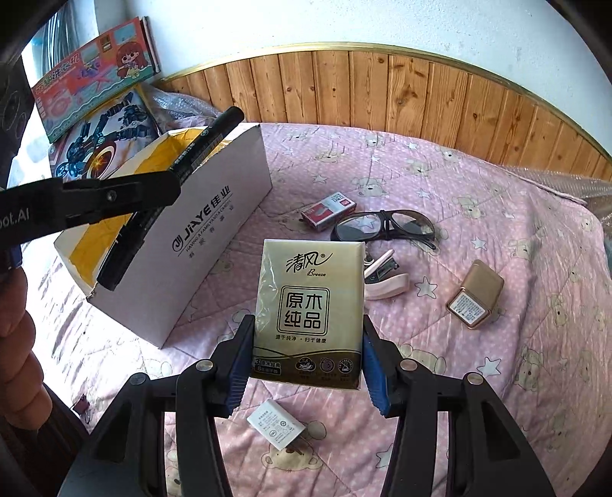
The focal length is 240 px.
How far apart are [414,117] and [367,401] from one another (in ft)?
1.862

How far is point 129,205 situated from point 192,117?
739 millimetres

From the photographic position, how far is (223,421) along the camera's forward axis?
176mm

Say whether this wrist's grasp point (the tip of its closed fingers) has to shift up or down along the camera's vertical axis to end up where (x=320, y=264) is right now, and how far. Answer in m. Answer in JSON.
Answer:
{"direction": "up", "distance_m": 0.034}

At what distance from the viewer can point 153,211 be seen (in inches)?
4.08

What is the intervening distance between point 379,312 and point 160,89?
100.6 centimetres

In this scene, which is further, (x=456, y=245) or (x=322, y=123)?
(x=322, y=123)

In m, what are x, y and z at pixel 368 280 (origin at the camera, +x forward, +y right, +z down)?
(0.234, 0.064, 0.022)

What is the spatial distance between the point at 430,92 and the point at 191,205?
53.0 cm

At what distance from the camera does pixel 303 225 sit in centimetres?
32.4

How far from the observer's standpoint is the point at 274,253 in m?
0.120

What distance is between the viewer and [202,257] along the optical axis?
0.873ft

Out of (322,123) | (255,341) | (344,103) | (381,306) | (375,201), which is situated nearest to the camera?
(255,341)

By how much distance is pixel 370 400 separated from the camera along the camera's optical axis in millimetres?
182

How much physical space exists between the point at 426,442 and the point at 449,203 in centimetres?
38.2

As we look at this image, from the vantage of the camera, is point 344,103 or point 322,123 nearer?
point 344,103

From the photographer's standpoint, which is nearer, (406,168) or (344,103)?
(406,168)

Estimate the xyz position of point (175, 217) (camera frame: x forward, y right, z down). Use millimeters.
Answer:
(210, -131, -42)

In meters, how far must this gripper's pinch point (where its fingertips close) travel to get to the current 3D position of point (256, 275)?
0.162

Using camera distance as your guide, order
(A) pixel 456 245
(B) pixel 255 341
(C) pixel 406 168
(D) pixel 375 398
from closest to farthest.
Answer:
(D) pixel 375 398 < (B) pixel 255 341 < (A) pixel 456 245 < (C) pixel 406 168

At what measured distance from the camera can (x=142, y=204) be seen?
0.295 feet

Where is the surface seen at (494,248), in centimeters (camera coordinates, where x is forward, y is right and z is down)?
(26.8, 28.1, -1.6)

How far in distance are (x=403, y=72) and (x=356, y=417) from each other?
0.608 metres

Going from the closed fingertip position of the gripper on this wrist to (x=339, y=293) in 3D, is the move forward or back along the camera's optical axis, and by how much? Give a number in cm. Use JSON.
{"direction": "back", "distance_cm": 2.1}

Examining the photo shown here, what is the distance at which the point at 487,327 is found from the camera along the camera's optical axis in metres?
0.202

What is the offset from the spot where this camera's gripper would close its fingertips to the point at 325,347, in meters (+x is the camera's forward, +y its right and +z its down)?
(-0.030, 0.008, 0.003)

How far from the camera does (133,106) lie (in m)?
0.504
